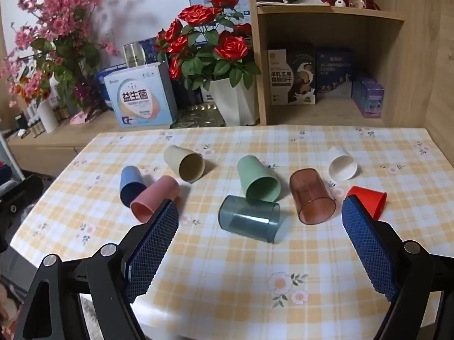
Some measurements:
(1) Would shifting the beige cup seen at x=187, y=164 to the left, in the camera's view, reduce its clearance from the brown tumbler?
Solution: no
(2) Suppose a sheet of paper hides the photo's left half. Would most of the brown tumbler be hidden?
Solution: no
